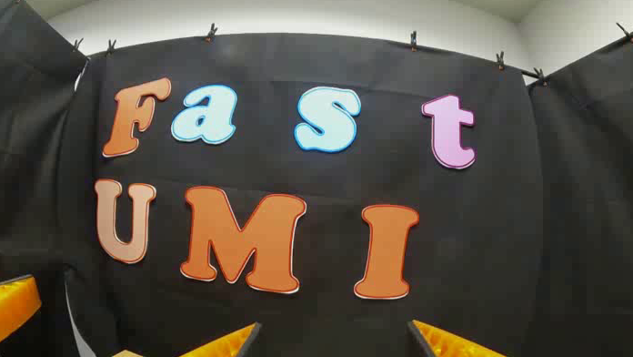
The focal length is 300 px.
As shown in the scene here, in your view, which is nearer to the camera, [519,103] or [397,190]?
[397,190]

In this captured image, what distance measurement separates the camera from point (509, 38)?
4.945 feet

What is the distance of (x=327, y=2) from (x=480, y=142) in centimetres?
132.0

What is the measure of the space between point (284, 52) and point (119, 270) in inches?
39.45

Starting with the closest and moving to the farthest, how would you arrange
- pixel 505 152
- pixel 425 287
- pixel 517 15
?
1. pixel 425 287
2. pixel 505 152
3. pixel 517 15

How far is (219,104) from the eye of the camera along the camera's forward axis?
0.87 metres

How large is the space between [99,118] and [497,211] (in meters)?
1.43

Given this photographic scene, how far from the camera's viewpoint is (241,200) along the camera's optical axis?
2.649ft

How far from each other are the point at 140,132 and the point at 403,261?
946 mm

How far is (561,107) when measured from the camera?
84.4 centimetres

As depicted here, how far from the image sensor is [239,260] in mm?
774

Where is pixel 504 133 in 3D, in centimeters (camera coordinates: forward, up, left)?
(88.4, 19.5, -66.7)

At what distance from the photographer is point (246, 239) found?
78.4 cm

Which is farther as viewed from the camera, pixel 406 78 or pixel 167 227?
pixel 406 78

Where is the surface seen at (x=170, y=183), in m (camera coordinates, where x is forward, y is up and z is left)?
(0.815, -0.011, 0.445)

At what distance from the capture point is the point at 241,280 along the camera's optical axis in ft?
2.50

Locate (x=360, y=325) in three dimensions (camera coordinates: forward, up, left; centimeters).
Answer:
(72.0, -46.6, -12.0)

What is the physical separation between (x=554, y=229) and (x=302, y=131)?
93.4 centimetres

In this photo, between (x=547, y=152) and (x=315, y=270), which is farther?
(x=547, y=152)

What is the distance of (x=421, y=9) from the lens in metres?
1.51

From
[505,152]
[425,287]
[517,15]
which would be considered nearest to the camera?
[425,287]

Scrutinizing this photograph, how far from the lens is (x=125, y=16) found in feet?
3.99

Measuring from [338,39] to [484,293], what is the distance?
111.1cm
